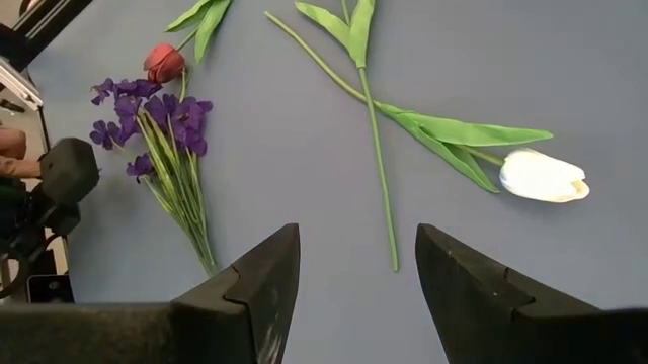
- Relative to the hand, does the white tulip at pixel (x=544, y=175) fall on the left or right?
- right
- How far forward must the end effector still travel before its fingertips draw level with the white tulip at pixel (x=544, y=175)? Roughly is fine. Say it as you would aloud.
- three inches
